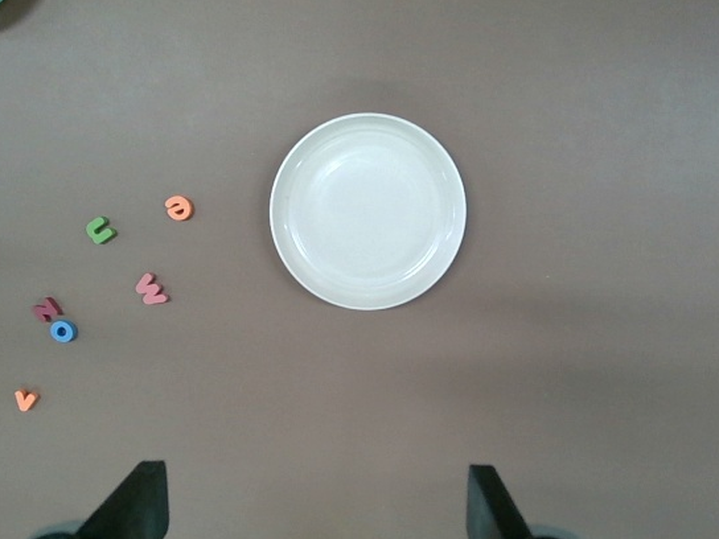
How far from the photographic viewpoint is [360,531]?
0.612 m

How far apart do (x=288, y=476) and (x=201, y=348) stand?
0.187m

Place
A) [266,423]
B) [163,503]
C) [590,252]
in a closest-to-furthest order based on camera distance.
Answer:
[163,503]
[590,252]
[266,423]

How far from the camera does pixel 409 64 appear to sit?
1.702 ft

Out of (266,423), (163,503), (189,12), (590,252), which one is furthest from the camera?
(266,423)

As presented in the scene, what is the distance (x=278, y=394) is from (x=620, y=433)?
399 millimetres

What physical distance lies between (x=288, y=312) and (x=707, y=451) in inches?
20.13

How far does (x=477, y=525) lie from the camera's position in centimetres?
13.4

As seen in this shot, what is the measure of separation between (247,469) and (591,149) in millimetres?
526

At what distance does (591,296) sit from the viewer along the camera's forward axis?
21.94 inches

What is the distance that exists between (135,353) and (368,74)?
399 mm

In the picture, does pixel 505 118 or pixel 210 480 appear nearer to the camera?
pixel 505 118

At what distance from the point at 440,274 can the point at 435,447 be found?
21.1cm

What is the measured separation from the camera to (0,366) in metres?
0.585

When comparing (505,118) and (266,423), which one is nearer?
(505,118)

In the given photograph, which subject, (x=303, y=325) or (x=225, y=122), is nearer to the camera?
(x=225, y=122)

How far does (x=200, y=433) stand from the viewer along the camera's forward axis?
59.6cm

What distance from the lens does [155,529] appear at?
0.453 feet

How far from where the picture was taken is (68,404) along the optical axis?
23.33 inches

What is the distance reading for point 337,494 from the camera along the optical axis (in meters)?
0.605

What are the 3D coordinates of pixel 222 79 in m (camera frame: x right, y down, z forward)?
(-0.139, -0.192, 0.524)

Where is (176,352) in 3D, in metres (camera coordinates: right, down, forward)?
(-0.209, 0.094, 0.578)

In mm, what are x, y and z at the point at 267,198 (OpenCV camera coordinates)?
(-97, -75, 546)
